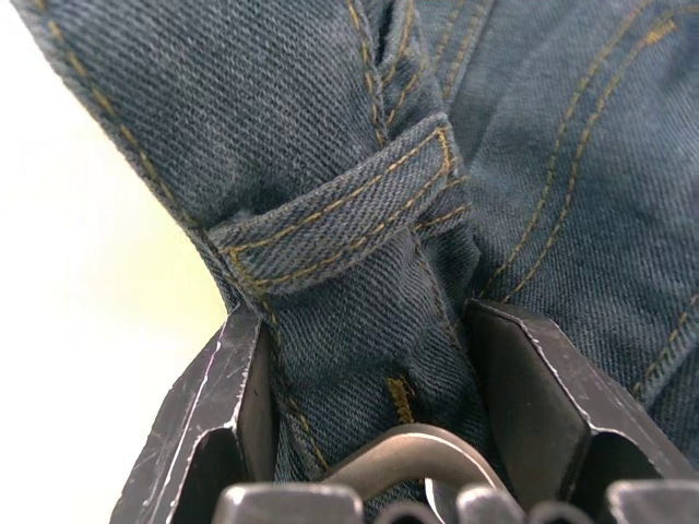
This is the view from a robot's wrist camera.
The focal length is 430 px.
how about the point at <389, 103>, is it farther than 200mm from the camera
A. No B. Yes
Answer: A. No
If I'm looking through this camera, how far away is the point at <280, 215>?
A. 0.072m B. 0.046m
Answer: A. 0.072m
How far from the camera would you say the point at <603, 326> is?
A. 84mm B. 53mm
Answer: A. 84mm
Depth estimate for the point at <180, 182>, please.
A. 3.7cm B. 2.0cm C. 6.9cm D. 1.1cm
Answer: C. 6.9cm
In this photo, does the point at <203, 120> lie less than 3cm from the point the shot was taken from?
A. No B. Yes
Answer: A. No
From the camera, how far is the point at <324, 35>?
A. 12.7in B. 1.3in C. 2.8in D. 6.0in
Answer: C. 2.8in
